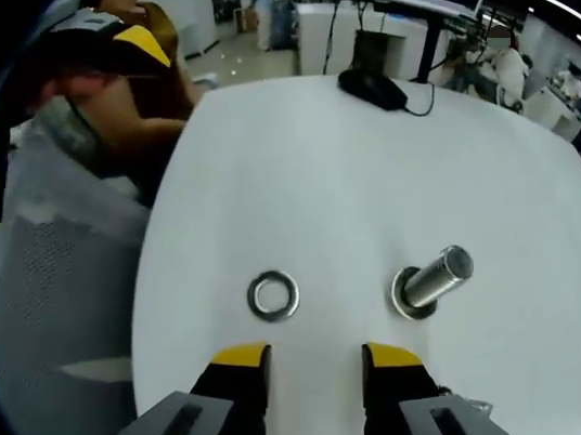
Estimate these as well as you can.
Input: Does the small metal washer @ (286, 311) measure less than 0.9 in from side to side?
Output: No
